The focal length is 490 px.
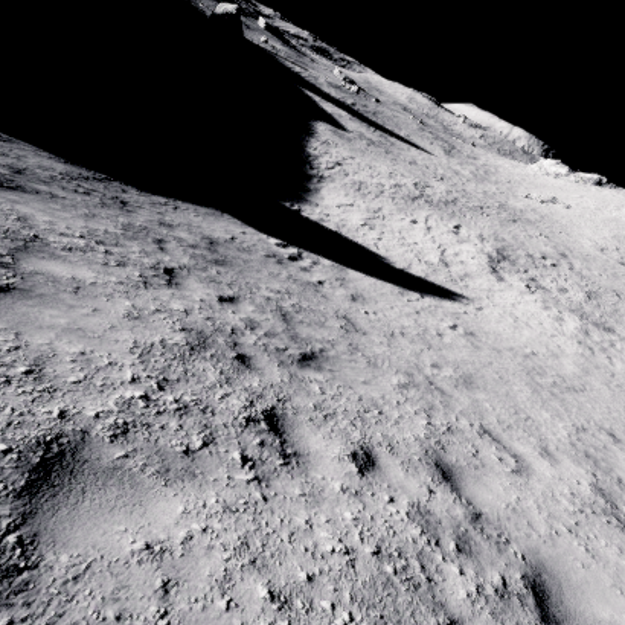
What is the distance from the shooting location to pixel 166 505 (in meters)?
3.38

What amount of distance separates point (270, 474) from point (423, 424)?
327cm

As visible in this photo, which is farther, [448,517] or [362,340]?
[362,340]

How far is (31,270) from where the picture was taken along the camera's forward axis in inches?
231

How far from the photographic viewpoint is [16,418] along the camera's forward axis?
3516 millimetres

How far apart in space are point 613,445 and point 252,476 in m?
8.26

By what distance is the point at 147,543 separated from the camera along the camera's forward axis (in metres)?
3.02

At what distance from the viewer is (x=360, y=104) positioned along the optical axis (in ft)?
229

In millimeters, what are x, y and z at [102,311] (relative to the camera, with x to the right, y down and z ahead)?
(-2348, -29, 5722)

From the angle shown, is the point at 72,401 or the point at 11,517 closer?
the point at 11,517

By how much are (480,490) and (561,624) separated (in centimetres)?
177

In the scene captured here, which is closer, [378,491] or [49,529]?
[49,529]

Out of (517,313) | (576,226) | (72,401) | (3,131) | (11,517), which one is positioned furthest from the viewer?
(576,226)

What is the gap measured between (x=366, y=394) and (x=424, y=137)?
68719 mm

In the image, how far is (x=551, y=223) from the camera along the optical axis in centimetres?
4321

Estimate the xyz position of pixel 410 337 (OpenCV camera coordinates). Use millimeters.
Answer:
(2374, 566, 11471)

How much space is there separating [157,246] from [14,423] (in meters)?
6.55

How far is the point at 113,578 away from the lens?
272cm

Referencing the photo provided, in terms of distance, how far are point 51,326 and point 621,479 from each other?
27.9 ft

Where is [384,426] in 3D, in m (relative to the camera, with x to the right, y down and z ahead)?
(0.95, 1.44, 6.27)

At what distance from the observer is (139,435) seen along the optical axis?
395cm

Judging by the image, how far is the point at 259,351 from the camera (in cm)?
686

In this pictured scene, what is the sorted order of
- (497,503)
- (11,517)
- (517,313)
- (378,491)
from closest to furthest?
1. (11,517)
2. (378,491)
3. (497,503)
4. (517,313)
